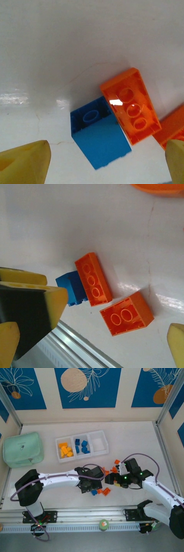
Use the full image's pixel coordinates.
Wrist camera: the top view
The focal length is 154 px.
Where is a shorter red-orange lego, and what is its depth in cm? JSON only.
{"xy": [182, 125], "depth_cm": 13.3}
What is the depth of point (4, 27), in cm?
9.6
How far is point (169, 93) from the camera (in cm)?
14.4
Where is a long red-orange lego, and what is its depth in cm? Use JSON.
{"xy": [130, 104], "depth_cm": 12.5}
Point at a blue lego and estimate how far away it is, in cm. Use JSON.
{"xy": [98, 137], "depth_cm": 10.5}
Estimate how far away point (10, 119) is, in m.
0.117
